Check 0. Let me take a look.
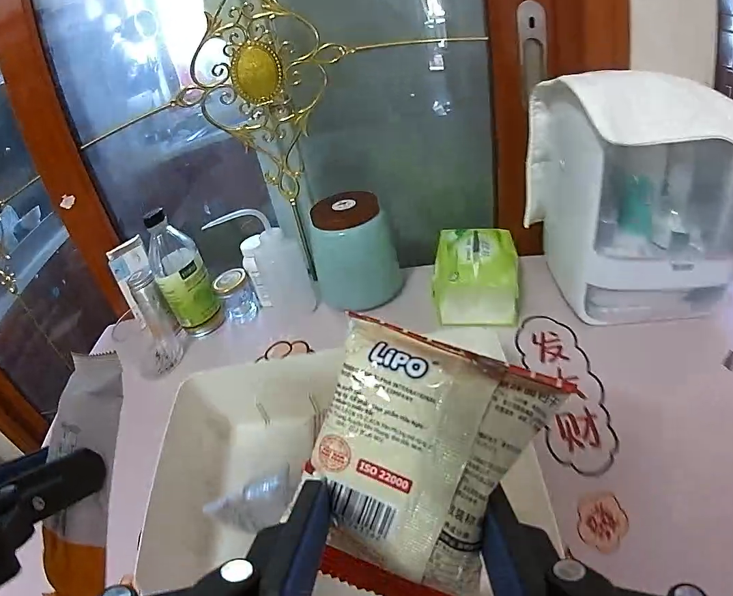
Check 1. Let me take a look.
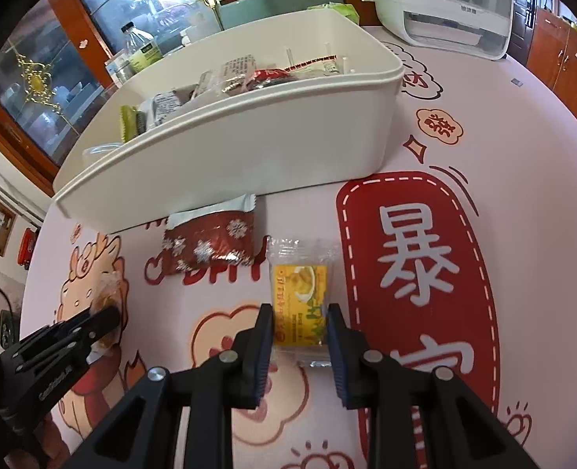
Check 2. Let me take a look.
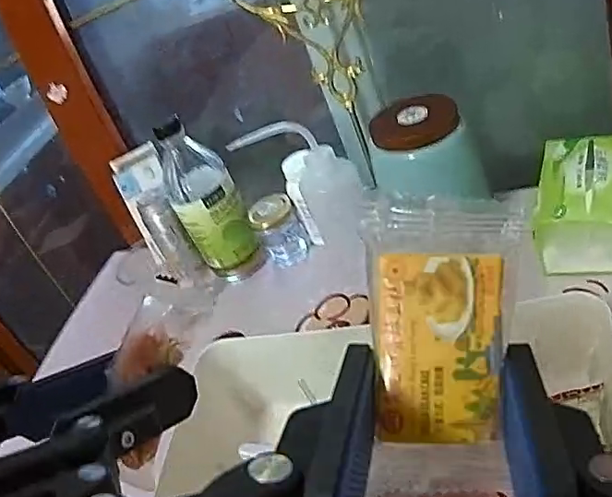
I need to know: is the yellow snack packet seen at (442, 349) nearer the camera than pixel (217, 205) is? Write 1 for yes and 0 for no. 1
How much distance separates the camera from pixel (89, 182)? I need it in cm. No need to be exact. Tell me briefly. Looks like 75 cm.
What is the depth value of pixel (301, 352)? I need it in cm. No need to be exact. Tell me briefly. It's roughly 44 cm from the lens.
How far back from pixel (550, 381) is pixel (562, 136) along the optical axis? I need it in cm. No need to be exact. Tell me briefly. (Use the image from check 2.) Close to 18 cm.
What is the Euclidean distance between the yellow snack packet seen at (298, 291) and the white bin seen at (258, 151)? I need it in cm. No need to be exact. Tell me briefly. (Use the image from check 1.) 8 cm
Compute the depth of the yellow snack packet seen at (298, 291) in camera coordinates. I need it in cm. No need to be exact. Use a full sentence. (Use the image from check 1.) The yellow snack packet seen at (298, 291) sits about 11 cm away.
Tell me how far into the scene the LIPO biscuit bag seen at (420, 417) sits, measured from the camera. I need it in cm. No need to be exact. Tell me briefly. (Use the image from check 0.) Its depth is about 10 cm.
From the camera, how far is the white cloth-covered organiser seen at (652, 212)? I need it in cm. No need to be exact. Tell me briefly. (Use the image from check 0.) About 38 cm.
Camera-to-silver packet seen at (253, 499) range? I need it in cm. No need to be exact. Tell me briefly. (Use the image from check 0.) Around 30 cm.
